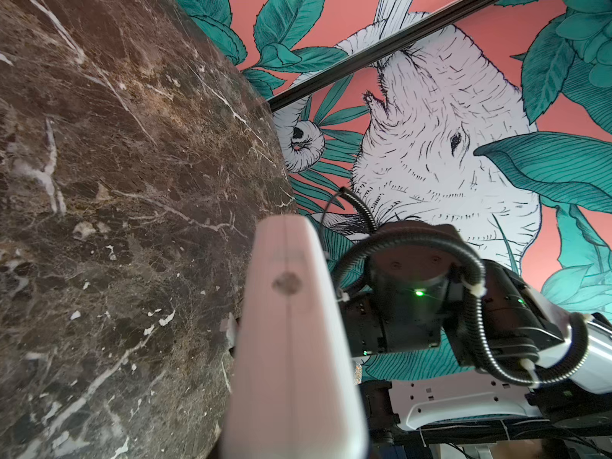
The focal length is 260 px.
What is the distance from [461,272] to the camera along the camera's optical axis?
0.610 feet

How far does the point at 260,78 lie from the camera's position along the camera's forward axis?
73.0 centimetres

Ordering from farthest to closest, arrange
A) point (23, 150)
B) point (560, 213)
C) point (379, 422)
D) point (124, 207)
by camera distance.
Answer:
point (560, 213) → point (124, 207) → point (23, 150) → point (379, 422)

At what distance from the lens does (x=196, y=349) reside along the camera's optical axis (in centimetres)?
26.6

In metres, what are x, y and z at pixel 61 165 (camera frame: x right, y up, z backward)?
(-0.188, 0.046, -0.184)

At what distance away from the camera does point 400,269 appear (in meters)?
0.188

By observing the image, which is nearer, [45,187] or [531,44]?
[45,187]

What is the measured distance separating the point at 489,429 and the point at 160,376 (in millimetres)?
834

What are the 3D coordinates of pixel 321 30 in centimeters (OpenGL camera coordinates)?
(3.9, 47.6, -64.7)

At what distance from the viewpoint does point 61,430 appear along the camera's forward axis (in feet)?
0.492

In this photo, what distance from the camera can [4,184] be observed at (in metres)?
0.150

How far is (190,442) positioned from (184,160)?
1.059 ft

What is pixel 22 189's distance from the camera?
157 mm

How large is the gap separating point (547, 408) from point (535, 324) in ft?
0.755

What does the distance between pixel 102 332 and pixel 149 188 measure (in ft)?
0.446

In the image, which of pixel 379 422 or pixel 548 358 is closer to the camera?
pixel 379 422

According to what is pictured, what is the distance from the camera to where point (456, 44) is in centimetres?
73.2
